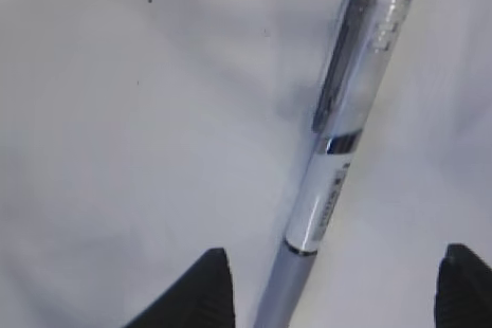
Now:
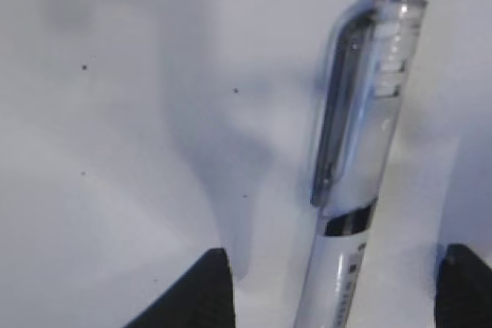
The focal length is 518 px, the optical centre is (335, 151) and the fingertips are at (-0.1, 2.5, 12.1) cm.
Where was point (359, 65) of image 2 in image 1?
[362, 23]
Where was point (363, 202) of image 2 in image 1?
[351, 129]
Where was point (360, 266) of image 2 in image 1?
[343, 181]
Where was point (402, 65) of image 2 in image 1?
[394, 26]
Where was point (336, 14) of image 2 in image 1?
out of view
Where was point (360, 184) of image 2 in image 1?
[351, 115]
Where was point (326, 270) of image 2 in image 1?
[316, 180]
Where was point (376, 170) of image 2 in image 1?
[365, 105]
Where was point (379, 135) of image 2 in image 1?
[371, 78]
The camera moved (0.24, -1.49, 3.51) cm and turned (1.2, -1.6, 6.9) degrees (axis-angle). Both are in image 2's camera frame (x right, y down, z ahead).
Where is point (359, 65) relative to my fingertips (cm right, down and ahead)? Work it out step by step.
In image 1: (362, 23)
Lens distortion: small
Without the rotation = (362, 23) rotated by (-1.2, 1.6, -6.9) degrees = (361, 31)
Parallax in y = 31 − 65 = -34 px
Pixels from centre = 31 − 151 = -120 px
Depth = (focal length × move down − pixels from centre × move ahead) / parallax = (518 × (-1.49) − (-120) × 3.51) / (-34) = (-771.82 − (-421.2)) / (-34) = -350.62 / (-34) = 10.3 cm
Right of the camera = (x − centre x) × depth / focal length = (359 − 335) × 10.3 / 518 = 0.5 cm
Down from the camera = (y − centre y) × depth / focal length = (65 − 151) × 10.3 / 518 = -1.7 cm
Offset = (right, down, depth) − fingertips = (0.5, -1.7, 10.3) − (-0.1, 2.5, 12.1) = (0.6, -4.2, -1.8) cm
Between the fingers? no
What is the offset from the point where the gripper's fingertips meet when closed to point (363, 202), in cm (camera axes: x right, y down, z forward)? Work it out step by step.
In image 1: (351, 129)
Lens distortion: small
Without the rotation = (351, 129) rotated by (-1.2, 1.6, -6.9) degrees = (363, 137)
Parallax in y = 137 − 202 = -65 px
Pixels from centre = 137 − 151 = -14 px
Depth = (focal length × move down − pixels from centre × move ahead) / parallax = (518 × (-1.49) − (-14) × 3.51) / (-65) = (-771.82 − (-49.14)) / (-65) = -722.68 / (-65) = 11.1 cm
Right of the camera = (x − centre x) × depth / focal length = (363 − 335) × 11.1 / 518 = 0.6 cm
Down from the camera = (y − centre y) × depth / focal length = (202 − 151) × 11.1 / 518 = 1.1 cm
Offset = (right, down, depth) − fingertips = (0.6, 1.1, 11.1) − (-0.1, 2.5, 12.1) = (0.7, -1.4, -1.0) cm
Between the fingers? maybe
